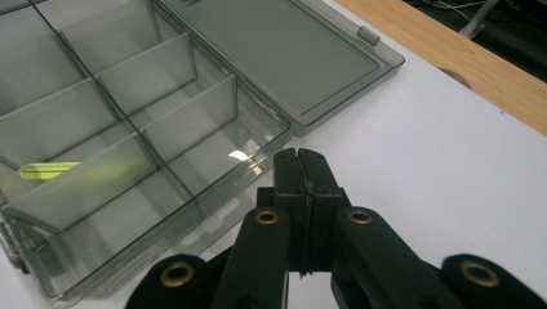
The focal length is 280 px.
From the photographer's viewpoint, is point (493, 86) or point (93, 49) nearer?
point (93, 49)

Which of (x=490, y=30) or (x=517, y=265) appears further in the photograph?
(x=490, y=30)

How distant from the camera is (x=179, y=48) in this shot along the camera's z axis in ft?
0.607

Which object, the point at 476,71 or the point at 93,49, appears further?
the point at 476,71

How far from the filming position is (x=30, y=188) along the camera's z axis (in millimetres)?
158

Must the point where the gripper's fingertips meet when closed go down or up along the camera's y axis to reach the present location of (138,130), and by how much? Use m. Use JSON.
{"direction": "up", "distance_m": 0.019}

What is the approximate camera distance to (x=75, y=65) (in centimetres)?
19.1

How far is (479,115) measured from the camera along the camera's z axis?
0.739 feet

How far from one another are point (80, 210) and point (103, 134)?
2.23 inches

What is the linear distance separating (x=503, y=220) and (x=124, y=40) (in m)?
0.292

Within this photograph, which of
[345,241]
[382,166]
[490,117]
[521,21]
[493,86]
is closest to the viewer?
[345,241]

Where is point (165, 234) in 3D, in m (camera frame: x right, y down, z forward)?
(-0.047, 0.036, 0.123)

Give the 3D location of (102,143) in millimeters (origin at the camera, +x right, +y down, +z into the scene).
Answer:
(-112, -7, 184)

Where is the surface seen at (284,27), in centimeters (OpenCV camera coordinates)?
(1.1, -11.6, 25.6)

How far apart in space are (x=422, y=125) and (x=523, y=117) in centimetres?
12.0

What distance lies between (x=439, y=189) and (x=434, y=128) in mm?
52

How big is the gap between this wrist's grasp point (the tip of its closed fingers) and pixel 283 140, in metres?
0.046

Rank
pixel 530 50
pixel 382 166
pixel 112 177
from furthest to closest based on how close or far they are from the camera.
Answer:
pixel 530 50
pixel 382 166
pixel 112 177

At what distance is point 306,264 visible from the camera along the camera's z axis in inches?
3.15

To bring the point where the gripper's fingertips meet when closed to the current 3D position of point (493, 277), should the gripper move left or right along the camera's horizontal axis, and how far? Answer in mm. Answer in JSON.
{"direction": "right", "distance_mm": 33}

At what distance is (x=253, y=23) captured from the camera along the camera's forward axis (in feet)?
0.837

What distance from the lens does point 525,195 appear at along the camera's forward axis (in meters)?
0.193

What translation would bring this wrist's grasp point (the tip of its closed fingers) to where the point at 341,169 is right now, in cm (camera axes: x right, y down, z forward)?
(3.8, 0.4, 7.8)

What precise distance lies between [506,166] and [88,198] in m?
0.275

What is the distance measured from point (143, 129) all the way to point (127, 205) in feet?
0.170

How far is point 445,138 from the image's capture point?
211 mm

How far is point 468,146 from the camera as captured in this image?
0.209 m
